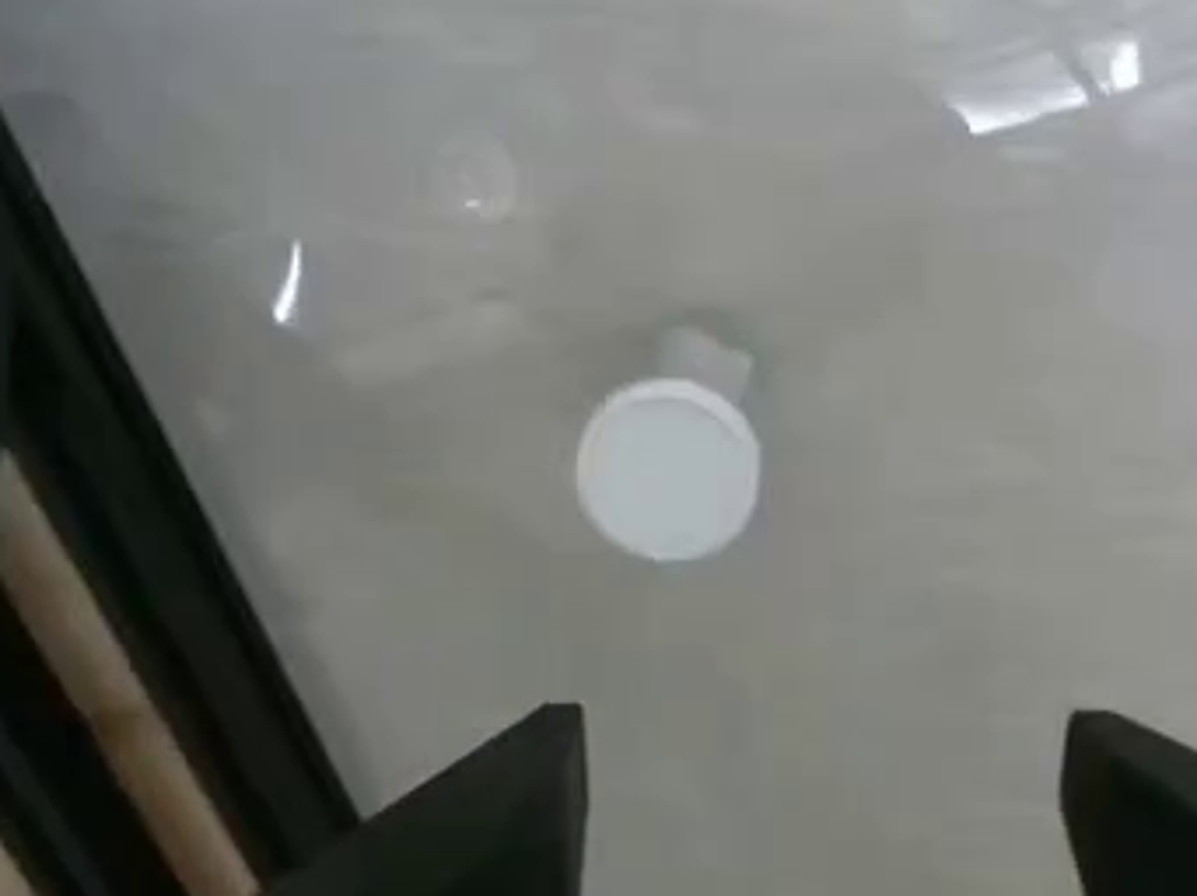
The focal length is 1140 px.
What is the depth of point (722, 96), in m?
0.200
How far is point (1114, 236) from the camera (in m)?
0.207
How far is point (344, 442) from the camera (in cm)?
23.3
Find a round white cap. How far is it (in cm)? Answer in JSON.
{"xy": [666, 446], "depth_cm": 16.8}
